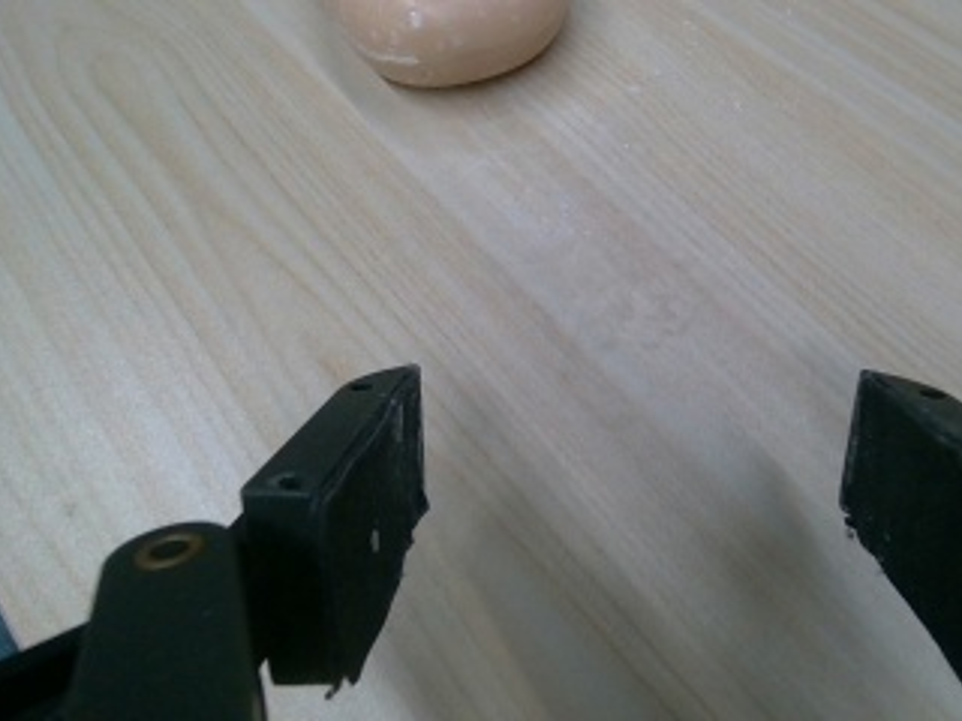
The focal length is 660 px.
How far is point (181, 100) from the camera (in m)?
0.153
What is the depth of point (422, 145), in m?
0.147
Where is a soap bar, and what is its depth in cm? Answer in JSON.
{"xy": [449, 37], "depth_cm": 13.4}
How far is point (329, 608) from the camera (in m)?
0.065
